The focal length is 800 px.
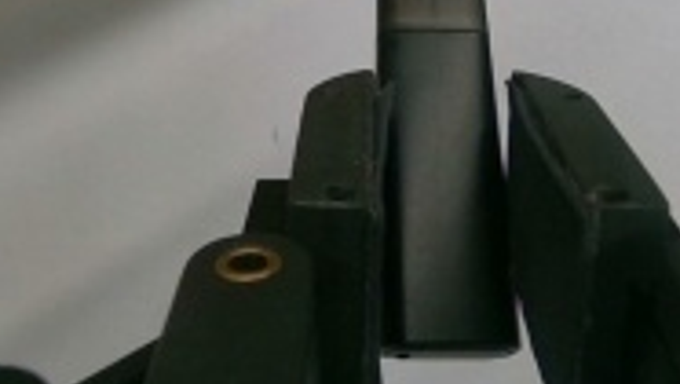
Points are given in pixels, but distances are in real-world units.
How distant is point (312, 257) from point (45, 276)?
144 millimetres

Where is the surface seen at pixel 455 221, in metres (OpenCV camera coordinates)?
(0.013, 0.003, 0.092)

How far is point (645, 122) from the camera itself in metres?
0.245

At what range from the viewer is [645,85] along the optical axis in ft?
0.827

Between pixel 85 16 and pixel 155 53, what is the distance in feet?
0.084

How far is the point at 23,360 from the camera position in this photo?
0.192 metres

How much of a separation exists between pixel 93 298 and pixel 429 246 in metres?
0.132

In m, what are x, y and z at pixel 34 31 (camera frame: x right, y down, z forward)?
(-0.091, -0.048, 0.236)

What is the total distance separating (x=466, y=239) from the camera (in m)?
0.092

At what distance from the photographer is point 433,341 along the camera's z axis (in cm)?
8.8

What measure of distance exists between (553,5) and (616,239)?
210 millimetres

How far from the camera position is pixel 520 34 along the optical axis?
0.841 ft

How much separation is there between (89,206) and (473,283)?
0.146 meters

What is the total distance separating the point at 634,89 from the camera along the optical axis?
0.251 metres

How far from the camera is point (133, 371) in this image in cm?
7.2

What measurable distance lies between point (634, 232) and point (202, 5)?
199 mm

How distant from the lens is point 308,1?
9.95 inches

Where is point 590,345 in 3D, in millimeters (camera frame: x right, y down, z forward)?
(24, 14, 77)
